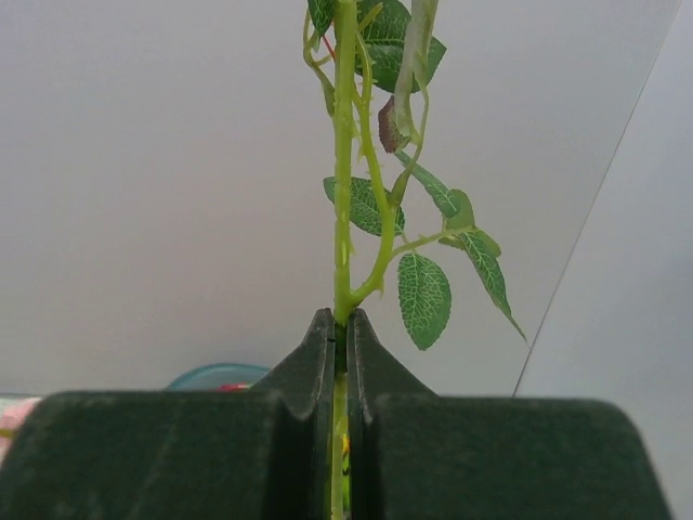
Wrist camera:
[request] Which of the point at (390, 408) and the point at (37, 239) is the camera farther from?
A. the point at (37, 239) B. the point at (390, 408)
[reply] A
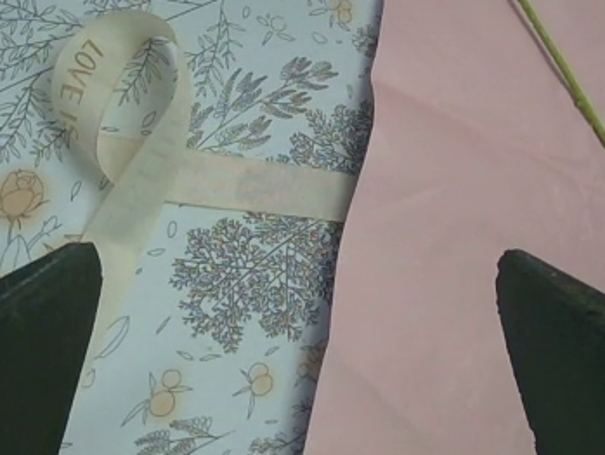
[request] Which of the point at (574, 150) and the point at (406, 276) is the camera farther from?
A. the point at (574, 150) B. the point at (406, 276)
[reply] A
